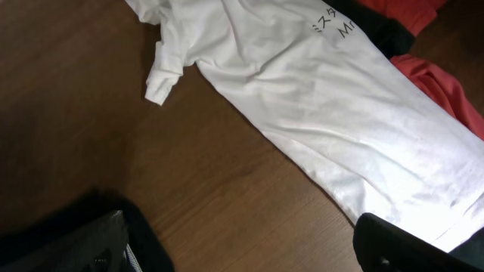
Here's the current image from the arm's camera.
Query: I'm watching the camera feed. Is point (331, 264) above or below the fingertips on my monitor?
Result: Point (331, 264) appears below the fingertips in the shot.
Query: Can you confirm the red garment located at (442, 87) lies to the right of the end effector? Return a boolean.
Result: True
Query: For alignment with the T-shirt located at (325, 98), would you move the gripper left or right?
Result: With the gripper as reference, the T-shirt sits to the right.
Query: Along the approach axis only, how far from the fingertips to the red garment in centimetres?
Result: The red garment lies ahead of the gripper tips, along the gripper axis, by 23.6 centimeters.
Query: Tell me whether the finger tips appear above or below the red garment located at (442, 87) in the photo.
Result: In the photo, the finger tips are below the red garment located at (442, 87).
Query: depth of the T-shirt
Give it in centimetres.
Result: Along the camera's viewing axis, the T-shirt is 30.1 centimeters out.
